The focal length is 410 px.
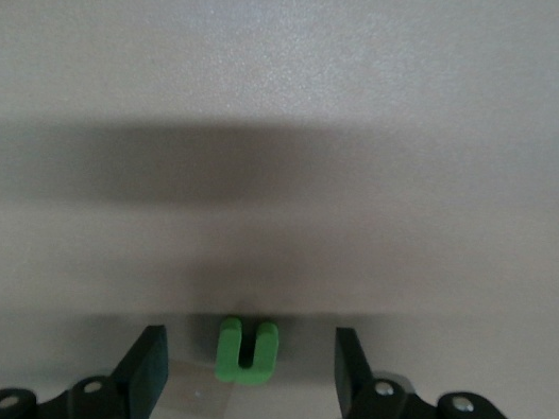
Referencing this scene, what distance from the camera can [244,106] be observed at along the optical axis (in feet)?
0.482

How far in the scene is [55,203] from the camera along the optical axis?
152 mm

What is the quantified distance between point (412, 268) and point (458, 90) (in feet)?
0.229

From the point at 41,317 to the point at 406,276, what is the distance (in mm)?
144

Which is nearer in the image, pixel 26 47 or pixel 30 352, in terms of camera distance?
pixel 26 47

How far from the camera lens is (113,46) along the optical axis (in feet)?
0.463

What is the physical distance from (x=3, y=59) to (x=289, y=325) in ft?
0.469

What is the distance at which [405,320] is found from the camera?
16.8 centimetres

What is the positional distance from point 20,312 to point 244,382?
0.301 ft

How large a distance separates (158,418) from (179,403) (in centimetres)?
1.1

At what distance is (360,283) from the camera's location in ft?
0.536

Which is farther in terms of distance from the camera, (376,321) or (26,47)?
(376,321)

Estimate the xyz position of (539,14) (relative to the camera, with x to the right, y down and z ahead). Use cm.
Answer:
(9.3, -7.0, 14.3)

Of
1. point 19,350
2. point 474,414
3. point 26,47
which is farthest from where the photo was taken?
point 19,350

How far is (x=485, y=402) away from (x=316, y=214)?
0.262 feet

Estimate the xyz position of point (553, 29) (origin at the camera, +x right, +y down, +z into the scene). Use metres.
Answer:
(0.099, -0.065, 0.144)

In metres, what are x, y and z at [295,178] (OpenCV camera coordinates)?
(0.006, -0.012, 0.153)

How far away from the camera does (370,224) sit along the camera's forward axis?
158 millimetres

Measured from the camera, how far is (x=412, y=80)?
5.78 inches

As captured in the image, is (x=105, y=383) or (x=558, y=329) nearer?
(x=105, y=383)

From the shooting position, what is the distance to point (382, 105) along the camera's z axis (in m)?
0.148

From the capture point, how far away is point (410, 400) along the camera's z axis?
0.373 feet

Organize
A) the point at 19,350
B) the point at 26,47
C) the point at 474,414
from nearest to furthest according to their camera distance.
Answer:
1. the point at 474,414
2. the point at 26,47
3. the point at 19,350
